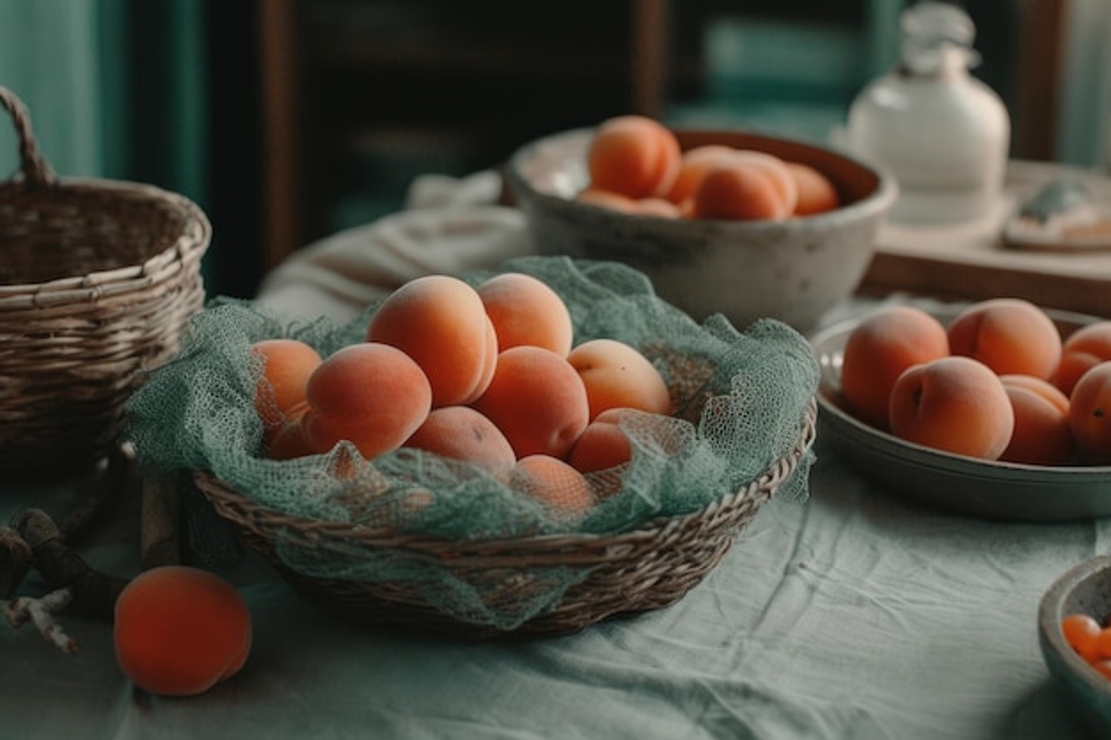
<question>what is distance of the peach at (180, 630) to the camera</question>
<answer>about 867 mm</answer>
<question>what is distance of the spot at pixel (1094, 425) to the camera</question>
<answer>about 1029 mm</answer>
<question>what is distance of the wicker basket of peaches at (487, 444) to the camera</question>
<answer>about 909 mm</answer>
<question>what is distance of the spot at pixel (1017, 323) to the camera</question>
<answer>about 1099 mm</answer>
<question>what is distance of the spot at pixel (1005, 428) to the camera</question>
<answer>about 1022 mm</answer>
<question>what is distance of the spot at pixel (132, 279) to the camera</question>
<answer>about 1022 mm</answer>
